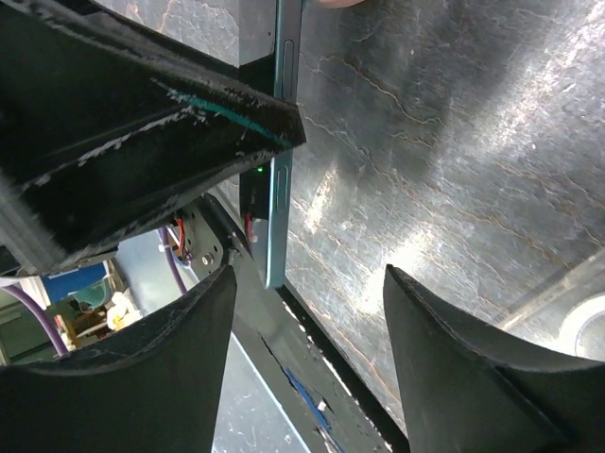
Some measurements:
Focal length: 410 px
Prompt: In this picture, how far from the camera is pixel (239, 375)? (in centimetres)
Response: About 43.8 cm

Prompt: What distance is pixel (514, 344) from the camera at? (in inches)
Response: About 3.0 in

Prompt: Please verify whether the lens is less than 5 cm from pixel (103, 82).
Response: Nope

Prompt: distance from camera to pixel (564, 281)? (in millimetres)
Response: About 139 mm

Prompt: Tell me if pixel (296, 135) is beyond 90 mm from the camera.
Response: Yep

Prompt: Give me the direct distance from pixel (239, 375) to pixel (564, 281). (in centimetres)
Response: About 36.7 cm

